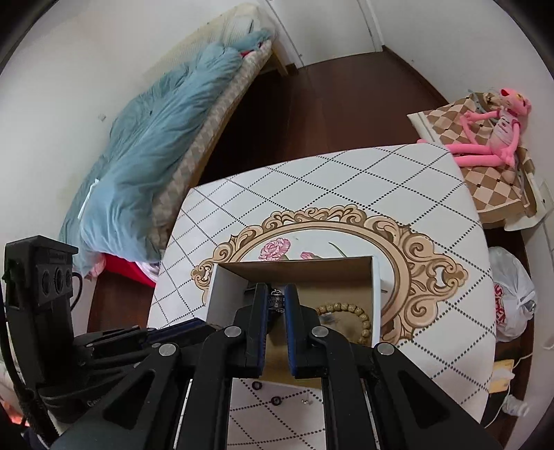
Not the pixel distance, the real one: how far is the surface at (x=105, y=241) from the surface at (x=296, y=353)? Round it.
0.56 m.

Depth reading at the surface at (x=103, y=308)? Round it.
1.30 m.

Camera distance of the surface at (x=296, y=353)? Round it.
0.07 m.

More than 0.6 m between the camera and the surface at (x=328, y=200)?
Nope.

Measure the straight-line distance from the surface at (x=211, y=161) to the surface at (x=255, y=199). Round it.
1.19 m.

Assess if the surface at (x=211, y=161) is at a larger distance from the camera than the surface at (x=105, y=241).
Yep.

